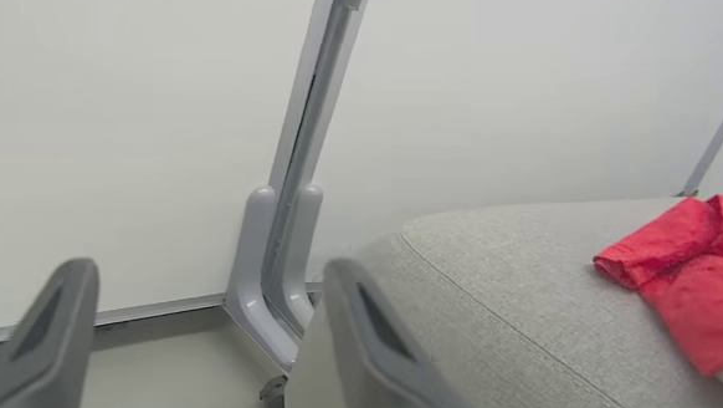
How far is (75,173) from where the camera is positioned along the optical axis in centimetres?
58.6

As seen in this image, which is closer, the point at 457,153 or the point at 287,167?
the point at 287,167

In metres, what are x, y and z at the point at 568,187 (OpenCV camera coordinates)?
(0.370, -0.028, 1.213)

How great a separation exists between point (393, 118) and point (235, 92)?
0.819 ft

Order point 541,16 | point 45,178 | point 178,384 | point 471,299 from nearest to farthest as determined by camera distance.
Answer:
point 471,299 < point 45,178 < point 178,384 < point 541,16

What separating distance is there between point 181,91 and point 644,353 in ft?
1.539

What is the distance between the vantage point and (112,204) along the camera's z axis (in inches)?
24.82

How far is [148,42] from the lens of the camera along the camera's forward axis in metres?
0.578

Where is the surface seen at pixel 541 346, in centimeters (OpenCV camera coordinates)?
(11.2, 9.2, 41.3)

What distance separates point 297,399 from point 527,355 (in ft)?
0.772

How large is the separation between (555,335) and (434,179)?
0.561 m

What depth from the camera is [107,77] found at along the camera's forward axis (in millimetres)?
565

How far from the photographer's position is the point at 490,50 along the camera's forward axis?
0.894 meters

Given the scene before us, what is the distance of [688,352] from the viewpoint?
394mm

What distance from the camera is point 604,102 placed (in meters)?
1.139

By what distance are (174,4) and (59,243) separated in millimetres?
278

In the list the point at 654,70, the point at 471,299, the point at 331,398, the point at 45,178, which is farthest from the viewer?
the point at 654,70

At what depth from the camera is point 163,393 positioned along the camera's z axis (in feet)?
2.305

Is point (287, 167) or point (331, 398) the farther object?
point (287, 167)

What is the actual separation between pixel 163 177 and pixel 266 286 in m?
0.254

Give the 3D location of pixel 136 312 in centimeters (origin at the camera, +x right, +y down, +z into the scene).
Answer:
(-27.9, 13.7, 72.2)

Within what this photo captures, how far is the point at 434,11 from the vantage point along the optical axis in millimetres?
797

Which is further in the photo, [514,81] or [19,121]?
[514,81]
